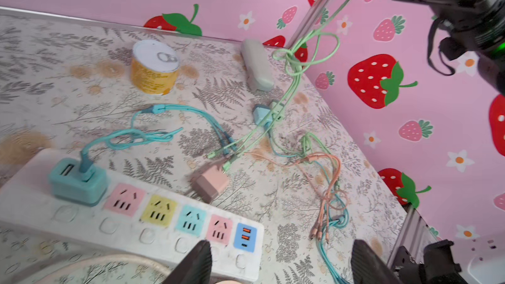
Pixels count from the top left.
In this image, the depth of the white power strip is roughly 0.220 m.
In the pointing direction, the distance still to close between the jaws and the blue plug is 0.109 m.
The side offset from the fingertips to the white power strip works out to 0.253 m left.
The blue plug lies to the gripper's left.
